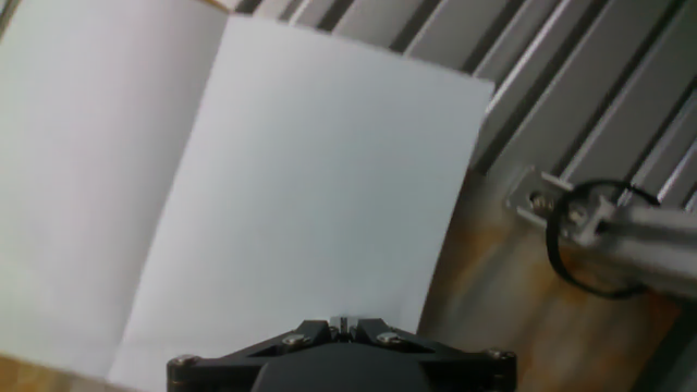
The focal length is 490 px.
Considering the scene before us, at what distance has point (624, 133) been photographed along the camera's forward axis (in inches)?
11.62

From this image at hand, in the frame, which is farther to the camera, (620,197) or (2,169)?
(620,197)

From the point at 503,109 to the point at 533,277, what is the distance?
3.94 inches

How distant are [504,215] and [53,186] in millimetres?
242

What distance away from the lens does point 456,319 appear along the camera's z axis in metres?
0.286

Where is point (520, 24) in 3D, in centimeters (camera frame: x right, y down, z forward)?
(9.8, -9.7, 28.8)

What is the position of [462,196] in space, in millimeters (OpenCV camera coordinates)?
(64, 3, 283)

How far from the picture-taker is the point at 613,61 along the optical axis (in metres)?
0.295

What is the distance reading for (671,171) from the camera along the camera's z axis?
299mm

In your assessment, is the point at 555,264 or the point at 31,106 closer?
the point at 31,106

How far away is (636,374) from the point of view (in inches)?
11.86

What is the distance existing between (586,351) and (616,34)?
0.624 ft

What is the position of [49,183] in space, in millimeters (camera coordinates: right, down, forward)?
(-151, -4, 246)

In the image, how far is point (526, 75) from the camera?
0.289 m

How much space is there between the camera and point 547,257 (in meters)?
0.291

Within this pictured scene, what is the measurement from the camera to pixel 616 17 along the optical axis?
295mm

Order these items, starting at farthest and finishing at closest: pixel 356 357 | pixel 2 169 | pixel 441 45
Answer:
1. pixel 441 45
2. pixel 2 169
3. pixel 356 357

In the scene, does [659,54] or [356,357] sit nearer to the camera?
[356,357]

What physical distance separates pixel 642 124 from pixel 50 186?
330mm

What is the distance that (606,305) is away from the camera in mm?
297

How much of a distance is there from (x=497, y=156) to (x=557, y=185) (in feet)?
0.126

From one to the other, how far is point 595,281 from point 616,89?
11.5 centimetres

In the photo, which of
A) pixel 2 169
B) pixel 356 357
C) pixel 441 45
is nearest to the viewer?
pixel 356 357
